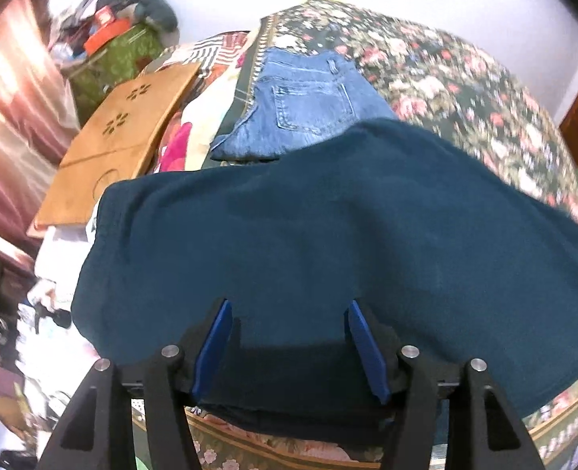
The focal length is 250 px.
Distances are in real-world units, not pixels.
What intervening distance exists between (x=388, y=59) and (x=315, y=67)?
17.8 centimetres

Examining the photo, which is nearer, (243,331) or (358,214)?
(243,331)

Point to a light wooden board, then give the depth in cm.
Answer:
(125, 142), 39.2 cm

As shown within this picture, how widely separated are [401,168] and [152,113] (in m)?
0.508

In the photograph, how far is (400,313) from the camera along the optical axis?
12.0 cm

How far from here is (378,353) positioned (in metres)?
0.075

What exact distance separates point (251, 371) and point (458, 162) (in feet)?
0.767

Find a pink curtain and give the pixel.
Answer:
(5,115)

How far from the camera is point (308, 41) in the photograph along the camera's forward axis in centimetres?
43.6

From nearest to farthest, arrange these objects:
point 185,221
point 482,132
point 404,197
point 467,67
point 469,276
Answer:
point 469,276 → point 404,197 → point 185,221 → point 482,132 → point 467,67

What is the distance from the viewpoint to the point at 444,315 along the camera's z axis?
0.363 ft

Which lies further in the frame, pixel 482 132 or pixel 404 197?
pixel 482 132

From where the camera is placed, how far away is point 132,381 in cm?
5.9

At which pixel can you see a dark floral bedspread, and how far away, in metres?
(468, 87), 0.278 metres

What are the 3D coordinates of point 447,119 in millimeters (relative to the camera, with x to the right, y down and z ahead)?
(185, -137, 221)

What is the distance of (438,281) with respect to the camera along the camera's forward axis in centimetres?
12.2

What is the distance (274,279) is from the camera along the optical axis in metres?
0.153

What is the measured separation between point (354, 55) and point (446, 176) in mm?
426

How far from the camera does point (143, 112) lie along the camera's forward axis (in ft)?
1.427

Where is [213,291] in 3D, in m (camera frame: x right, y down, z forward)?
(-0.051, 0.038, 0.157)
